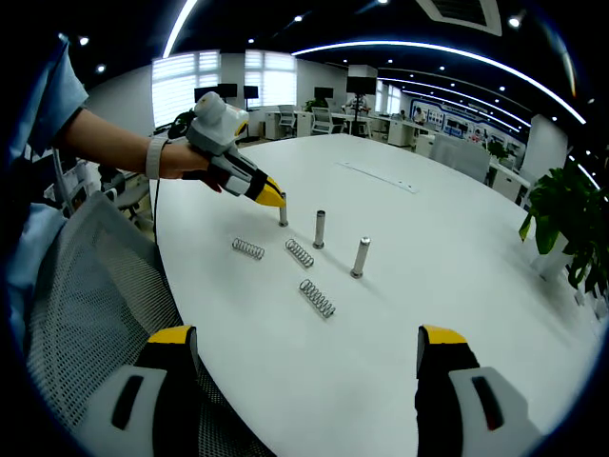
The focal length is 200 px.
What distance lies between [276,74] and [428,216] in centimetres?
543.7

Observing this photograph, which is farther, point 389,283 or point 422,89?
point 422,89

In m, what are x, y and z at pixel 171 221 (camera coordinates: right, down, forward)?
(-0.289, -0.030, 0.354)

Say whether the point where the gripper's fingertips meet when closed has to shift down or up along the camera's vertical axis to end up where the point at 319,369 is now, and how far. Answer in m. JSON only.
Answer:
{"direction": "down", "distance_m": 0.068}

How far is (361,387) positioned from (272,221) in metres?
0.296

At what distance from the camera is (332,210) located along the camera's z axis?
0.398 meters

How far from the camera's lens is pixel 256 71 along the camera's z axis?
3.529 metres

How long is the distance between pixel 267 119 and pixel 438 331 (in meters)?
5.027

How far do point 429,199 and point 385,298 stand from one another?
1.256 feet

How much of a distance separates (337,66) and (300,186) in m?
6.750

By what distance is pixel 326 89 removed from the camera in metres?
4.368

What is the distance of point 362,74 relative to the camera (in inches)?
162.35

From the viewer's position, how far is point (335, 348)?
18.2 centimetres

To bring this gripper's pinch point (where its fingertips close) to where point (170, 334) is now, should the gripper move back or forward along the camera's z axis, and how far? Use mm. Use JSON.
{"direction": "back", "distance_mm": 47}

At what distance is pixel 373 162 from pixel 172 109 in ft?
14.468

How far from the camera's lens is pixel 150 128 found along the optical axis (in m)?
2.683

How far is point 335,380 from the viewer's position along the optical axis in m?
0.154

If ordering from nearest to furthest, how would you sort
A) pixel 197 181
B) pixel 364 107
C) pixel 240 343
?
pixel 240 343 → pixel 197 181 → pixel 364 107

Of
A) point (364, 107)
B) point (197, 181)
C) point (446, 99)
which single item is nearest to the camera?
point (197, 181)

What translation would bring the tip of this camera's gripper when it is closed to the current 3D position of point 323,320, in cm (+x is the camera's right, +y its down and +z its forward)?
(1.2, 3.3, 8.4)

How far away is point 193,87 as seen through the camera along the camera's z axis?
2875 millimetres

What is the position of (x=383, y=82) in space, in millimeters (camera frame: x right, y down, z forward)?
(2650, -5372, 5163)

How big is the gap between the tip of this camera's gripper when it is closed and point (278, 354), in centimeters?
8.3

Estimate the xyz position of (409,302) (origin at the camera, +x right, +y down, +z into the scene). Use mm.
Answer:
(131, 86, 226)

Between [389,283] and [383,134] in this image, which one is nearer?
[389,283]

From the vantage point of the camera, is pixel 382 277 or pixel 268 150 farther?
pixel 268 150

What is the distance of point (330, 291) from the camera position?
0.242 metres
